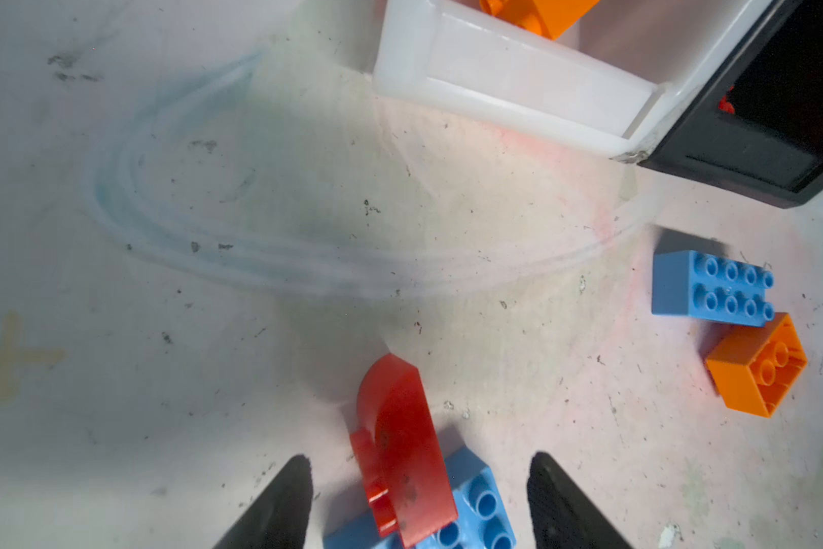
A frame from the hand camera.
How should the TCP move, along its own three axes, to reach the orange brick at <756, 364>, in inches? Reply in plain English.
Move the gripper 7.2 inches to the right, 1.6 inches down and 3.2 inches forward.

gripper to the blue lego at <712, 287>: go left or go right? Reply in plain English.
The blue lego at <712, 287>? right.

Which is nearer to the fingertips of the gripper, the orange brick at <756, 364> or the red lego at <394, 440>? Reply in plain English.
The red lego is the closer one.

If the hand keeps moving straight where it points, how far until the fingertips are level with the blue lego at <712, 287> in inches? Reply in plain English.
About 3.6 inches along the axis.

